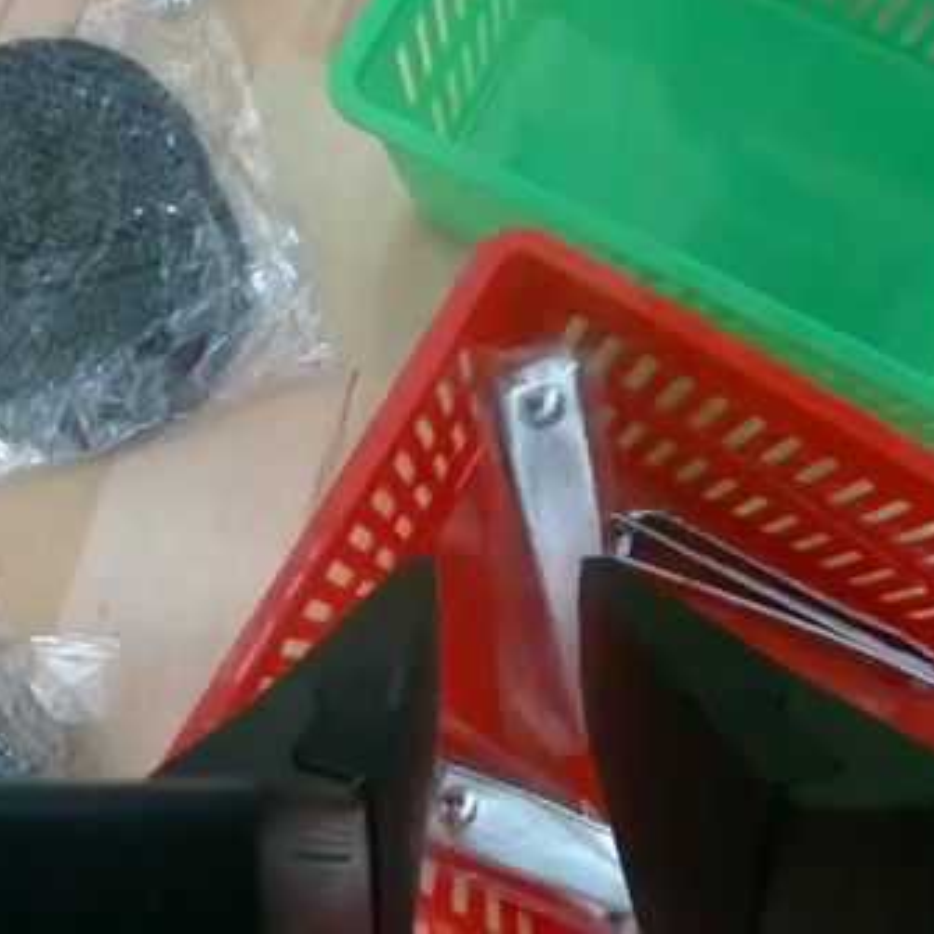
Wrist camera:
What's the end-effector-frame vertical offset between the gripper's line and the red bin seen at 879,600?
A. up: 3.7 cm
B. down: 3.7 cm
Answer:
B
Horizontally speaking, is the red bin seen at 879,600 right of the tool tip?
A. Yes
B. No
Answer:
A
how far ahead of the gripper tips is the red bin seen at 879,600 along its axis
A. 3.1 cm
B. 6.4 cm
Answer:
B
